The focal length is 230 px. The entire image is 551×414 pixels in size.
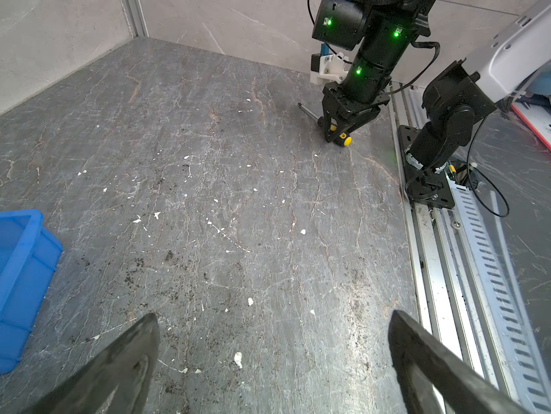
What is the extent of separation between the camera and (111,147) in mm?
397

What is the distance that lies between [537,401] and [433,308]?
0.112 meters

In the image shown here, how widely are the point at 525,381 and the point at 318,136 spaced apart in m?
0.421

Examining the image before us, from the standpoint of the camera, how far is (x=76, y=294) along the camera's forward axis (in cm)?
25.6

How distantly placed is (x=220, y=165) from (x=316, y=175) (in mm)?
168

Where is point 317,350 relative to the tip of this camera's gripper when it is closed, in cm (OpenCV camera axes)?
(4.6, 9.4, 15.4)

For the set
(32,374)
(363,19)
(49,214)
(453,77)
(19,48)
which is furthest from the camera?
(19,48)

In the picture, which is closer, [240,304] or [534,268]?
[240,304]

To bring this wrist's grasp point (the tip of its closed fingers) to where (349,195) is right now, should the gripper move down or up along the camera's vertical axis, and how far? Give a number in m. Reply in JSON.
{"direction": "up", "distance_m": 0.067}

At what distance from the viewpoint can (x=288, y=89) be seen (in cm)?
58.1

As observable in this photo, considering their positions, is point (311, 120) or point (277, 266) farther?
point (311, 120)

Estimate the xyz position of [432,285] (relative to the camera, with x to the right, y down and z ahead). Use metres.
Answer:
(0.207, 0.096, 0.309)

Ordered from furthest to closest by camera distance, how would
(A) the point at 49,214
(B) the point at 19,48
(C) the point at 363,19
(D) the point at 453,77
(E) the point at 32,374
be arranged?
(B) the point at 19,48 > (D) the point at 453,77 > (A) the point at 49,214 > (C) the point at 363,19 > (E) the point at 32,374

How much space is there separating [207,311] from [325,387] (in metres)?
0.140

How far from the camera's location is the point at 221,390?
0.221 m

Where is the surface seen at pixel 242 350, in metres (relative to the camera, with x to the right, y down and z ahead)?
(-0.034, 0.137, 0.242)

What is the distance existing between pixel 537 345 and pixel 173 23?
935 millimetres

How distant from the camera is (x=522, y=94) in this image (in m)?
0.594

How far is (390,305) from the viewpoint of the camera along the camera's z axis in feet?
0.939

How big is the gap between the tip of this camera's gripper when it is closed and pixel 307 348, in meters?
0.182

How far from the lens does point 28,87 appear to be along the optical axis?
17.78 inches

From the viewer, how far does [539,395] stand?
0.250 metres

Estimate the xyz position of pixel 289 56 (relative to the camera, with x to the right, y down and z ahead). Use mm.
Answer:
(39, -390, 631)

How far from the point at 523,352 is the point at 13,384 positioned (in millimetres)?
524

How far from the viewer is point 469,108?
325 mm

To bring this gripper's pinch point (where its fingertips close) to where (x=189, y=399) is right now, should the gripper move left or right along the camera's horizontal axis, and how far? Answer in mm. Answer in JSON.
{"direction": "left", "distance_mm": 77}

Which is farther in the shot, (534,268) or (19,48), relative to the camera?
(19,48)
